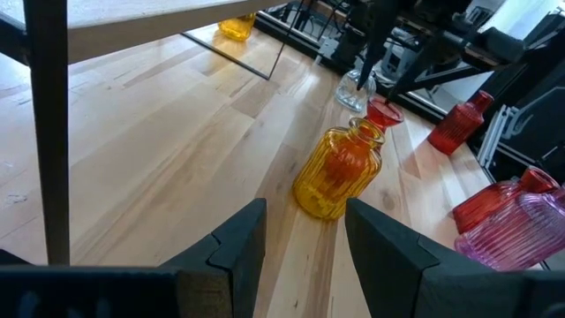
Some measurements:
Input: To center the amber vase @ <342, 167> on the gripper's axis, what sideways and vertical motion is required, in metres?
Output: 0.039 metres to the right, 0.035 metres down
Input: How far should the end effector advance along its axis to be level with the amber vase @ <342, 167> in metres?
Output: 0.136 metres
